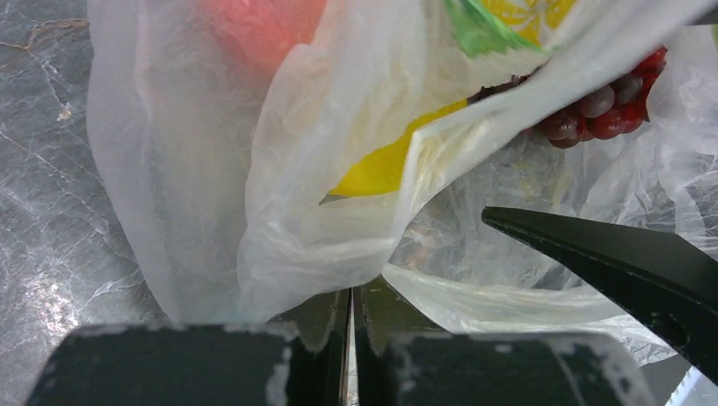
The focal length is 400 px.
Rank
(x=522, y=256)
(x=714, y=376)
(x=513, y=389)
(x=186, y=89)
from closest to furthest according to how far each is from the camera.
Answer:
(x=513, y=389)
(x=714, y=376)
(x=186, y=89)
(x=522, y=256)

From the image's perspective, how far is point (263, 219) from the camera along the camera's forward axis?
0.134 meters

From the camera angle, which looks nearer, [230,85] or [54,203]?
[54,203]

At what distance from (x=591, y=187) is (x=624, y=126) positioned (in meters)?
0.070

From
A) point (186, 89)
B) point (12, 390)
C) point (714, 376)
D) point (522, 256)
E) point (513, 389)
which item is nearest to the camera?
point (513, 389)

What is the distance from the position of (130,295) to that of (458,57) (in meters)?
0.144

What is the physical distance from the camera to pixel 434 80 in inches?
5.29

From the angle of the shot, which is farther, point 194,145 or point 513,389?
point 194,145

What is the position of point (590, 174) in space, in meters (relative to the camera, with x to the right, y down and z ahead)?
(0.162, -0.020, 0.278)

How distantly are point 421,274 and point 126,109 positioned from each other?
149 mm

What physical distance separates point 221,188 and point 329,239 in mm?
60

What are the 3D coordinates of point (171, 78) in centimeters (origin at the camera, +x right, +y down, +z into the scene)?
(-7.6, -5.0, 16.0)

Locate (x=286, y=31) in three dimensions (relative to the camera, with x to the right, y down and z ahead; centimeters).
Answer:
(-3.3, -7.9, 18.2)

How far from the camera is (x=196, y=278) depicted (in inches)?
6.14

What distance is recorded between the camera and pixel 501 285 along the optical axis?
231mm

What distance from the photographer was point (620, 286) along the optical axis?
0.408ft

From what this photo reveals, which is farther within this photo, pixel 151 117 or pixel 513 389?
pixel 151 117

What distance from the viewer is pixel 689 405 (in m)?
0.308

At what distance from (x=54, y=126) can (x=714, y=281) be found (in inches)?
8.61

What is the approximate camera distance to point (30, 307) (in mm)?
131

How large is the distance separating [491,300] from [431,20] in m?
0.144

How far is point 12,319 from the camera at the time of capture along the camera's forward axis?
12.9 centimetres

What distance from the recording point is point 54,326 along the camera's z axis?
0.439 feet
